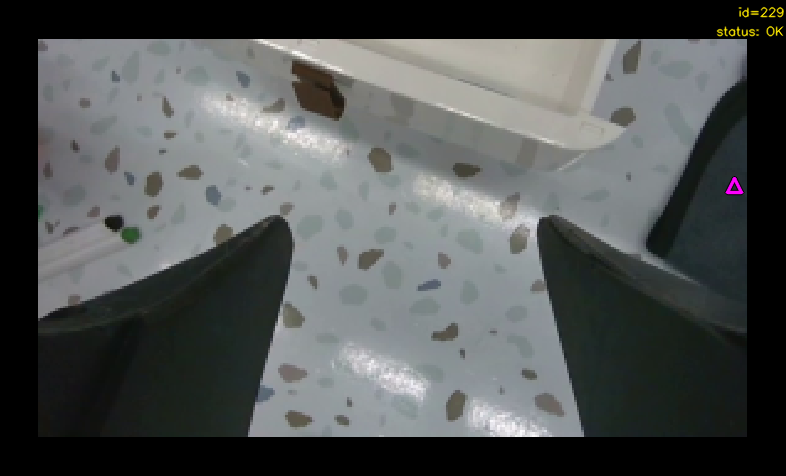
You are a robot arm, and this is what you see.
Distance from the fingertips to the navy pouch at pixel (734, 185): 26.8 cm.
